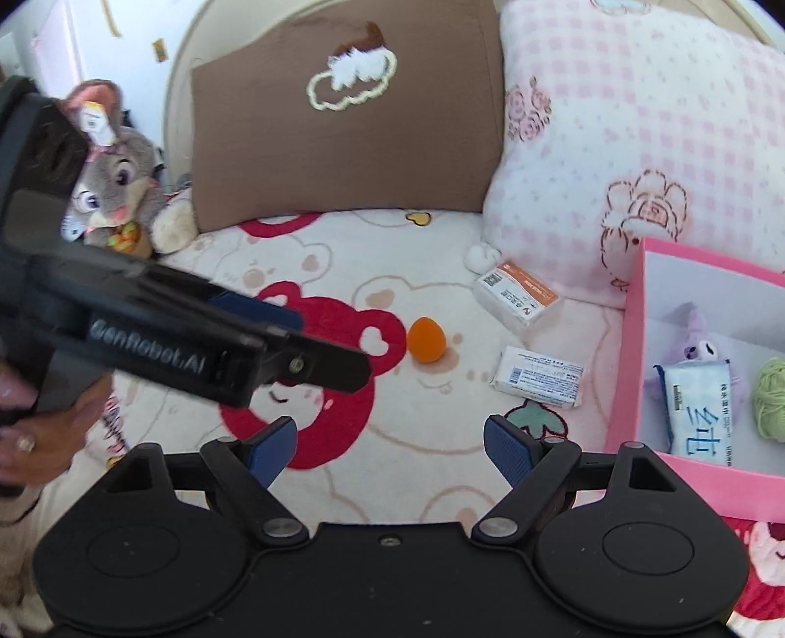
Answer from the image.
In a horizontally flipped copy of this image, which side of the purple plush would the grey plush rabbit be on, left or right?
right

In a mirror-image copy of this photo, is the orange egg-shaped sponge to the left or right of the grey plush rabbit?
left

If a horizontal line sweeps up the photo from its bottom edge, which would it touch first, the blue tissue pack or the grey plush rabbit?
the blue tissue pack

